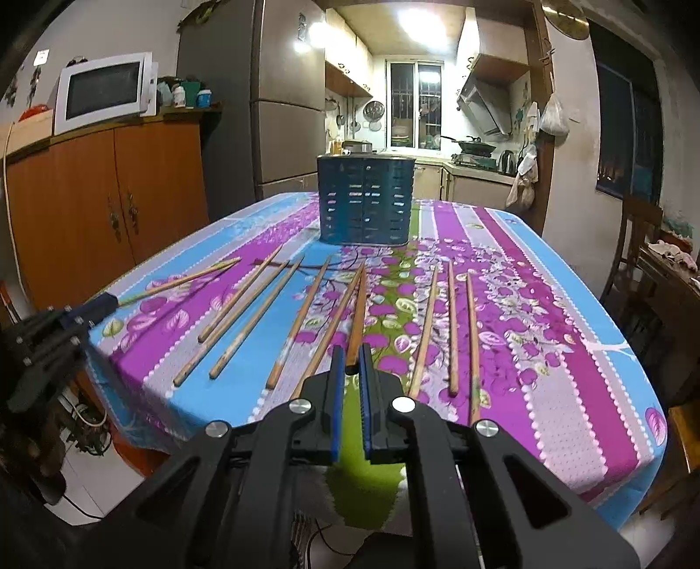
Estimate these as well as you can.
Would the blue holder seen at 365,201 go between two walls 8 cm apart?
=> Nope
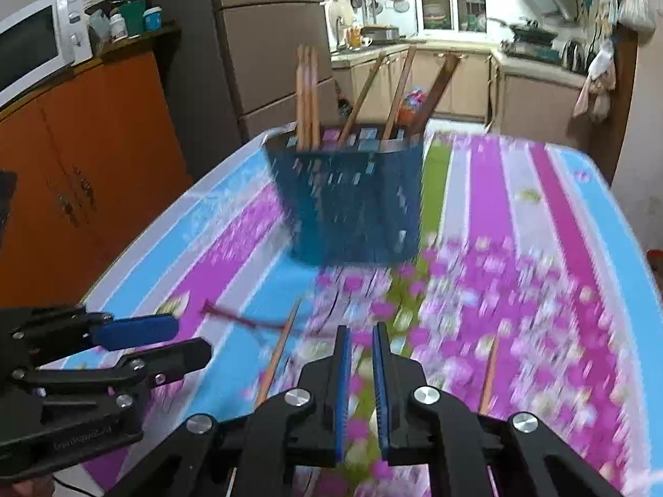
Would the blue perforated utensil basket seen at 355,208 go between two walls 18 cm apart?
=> Yep
